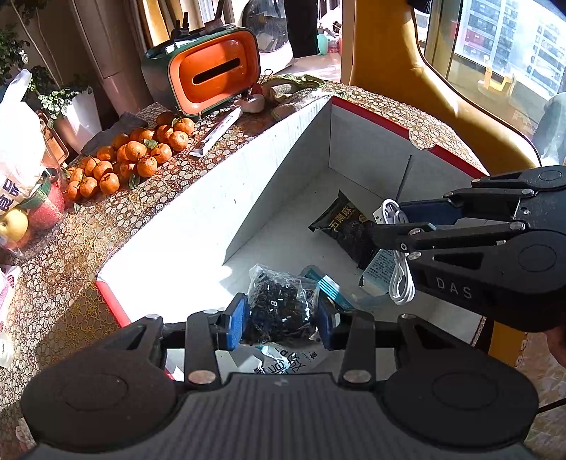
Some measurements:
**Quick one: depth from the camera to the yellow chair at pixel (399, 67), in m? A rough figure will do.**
0.50 m

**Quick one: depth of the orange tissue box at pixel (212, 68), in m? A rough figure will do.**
0.38 m

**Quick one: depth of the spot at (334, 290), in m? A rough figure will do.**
0.22 m

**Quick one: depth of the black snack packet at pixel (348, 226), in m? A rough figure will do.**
0.25 m

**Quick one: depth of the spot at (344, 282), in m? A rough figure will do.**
0.25 m

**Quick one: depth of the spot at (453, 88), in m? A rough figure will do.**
0.51 m

